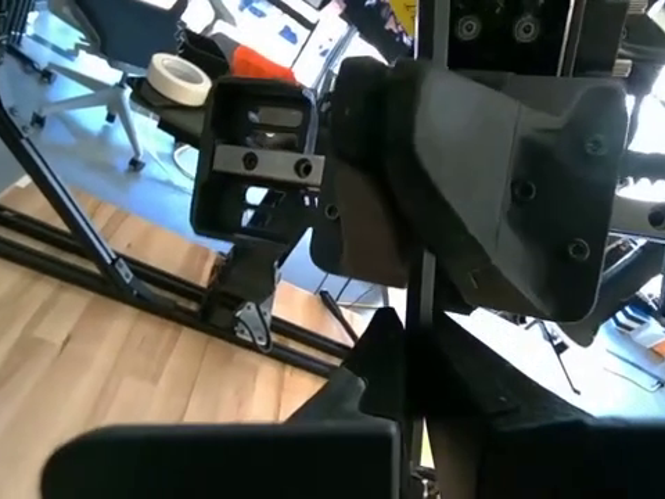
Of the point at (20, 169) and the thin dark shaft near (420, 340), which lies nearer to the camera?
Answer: thin dark shaft near (420, 340)
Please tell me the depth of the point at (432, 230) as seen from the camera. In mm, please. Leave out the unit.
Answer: 86
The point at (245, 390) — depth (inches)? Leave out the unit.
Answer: 26.8
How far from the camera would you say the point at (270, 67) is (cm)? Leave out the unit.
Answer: 113.8
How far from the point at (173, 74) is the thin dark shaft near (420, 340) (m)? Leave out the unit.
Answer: 0.928
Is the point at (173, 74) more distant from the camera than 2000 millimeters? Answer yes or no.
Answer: no
